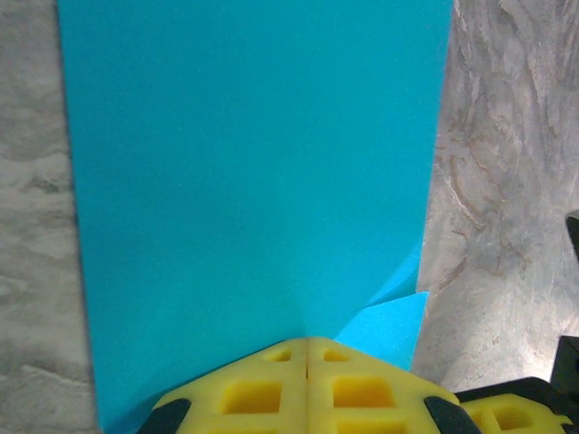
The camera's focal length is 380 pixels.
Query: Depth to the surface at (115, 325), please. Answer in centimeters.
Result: Approx. 6 cm.
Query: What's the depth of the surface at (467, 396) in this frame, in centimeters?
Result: Approx. 13 cm.
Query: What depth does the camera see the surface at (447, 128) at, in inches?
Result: Approx. 5 in.
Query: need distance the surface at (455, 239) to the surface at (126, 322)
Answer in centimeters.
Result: Approx. 12 cm.
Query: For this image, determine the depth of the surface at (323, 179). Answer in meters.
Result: Approx. 0.09 m.
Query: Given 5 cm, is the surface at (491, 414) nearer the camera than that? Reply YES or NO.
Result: NO.
